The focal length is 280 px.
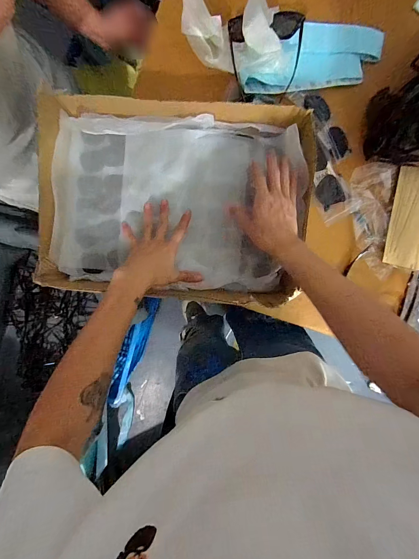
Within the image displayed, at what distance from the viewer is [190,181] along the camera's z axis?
540 mm

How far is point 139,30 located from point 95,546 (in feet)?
2.94

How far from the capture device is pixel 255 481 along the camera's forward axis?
0.797 feet

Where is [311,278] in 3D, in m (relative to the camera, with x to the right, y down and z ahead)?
(0.147, -0.002, 0.403)

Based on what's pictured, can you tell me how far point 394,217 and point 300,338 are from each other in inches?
12.87

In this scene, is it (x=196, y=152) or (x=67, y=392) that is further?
(x=196, y=152)

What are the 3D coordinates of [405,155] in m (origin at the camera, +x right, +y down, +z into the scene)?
(0.379, -0.239, 0.540)

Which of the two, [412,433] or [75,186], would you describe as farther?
[75,186]

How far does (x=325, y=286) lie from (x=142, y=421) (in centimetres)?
126.2

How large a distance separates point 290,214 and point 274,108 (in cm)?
18.6

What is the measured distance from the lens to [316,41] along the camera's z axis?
0.54 metres

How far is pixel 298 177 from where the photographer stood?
482mm

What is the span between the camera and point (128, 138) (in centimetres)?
50.7

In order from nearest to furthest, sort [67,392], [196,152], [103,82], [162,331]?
1. [67,392]
2. [196,152]
3. [103,82]
4. [162,331]

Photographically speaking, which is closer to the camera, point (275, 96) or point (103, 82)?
point (275, 96)

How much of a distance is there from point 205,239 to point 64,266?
0.27 metres

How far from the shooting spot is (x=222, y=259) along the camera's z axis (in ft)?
1.78

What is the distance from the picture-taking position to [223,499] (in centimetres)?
23.4

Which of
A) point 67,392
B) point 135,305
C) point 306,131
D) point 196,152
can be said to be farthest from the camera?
point 196,152

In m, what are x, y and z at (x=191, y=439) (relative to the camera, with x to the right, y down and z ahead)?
(-0.021, 0.182, 0.319)

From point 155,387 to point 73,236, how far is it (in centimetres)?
104.3

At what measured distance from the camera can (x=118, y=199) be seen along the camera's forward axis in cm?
53.3

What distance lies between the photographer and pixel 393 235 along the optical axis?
0.57m
